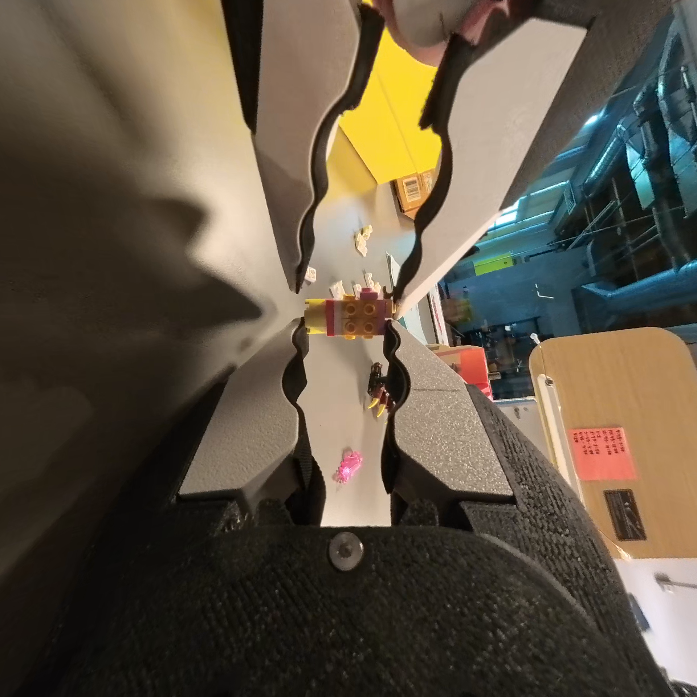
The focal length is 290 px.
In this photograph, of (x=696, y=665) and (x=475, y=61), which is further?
(x=696, y=665)

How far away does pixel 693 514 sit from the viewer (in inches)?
16.87

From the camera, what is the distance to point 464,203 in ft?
0.306

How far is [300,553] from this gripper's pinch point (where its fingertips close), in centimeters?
11.4

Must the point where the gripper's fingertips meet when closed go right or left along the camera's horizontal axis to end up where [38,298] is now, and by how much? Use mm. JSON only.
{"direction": "left", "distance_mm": 75}

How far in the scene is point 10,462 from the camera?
0.063 meters

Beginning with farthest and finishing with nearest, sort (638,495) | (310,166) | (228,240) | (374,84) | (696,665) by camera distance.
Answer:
1. (696,665)
2. (638,495)
3. (374,84)
4. (228,240)
5. (310,166)

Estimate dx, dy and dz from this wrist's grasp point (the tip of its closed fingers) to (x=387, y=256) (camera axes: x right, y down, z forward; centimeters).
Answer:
(4.9, -10.1, 20.8)

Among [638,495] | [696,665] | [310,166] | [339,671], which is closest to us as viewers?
[339,671]

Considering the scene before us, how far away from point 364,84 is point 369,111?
235 millimetres

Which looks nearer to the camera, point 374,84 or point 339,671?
point 339,671

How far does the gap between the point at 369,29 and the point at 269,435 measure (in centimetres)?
10.8

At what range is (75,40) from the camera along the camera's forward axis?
89mm

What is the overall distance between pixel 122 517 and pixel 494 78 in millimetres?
131

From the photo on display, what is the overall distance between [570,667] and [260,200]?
185mm

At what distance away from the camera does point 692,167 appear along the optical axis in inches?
104.92

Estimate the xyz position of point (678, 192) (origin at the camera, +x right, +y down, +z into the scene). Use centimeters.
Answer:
(350.0, -165.3, 310.0)

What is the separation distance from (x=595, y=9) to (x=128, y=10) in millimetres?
150

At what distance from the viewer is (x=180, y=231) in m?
0.110

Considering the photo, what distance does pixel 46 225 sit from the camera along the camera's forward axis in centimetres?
7.5

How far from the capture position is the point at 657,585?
140.95 inches

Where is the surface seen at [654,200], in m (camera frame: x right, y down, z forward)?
(3.485, -1.686, 3.332)

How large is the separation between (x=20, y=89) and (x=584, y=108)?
0.475 ft

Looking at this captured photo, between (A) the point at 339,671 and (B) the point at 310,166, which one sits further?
(B) the point at 310,166

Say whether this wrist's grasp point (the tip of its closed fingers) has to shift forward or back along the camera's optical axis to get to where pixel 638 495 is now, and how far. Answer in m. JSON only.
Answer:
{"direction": "forward", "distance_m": 0.293}

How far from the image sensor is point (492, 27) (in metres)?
0.073

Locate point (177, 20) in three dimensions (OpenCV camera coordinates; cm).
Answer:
(-7.4, -14.2, 12.7)
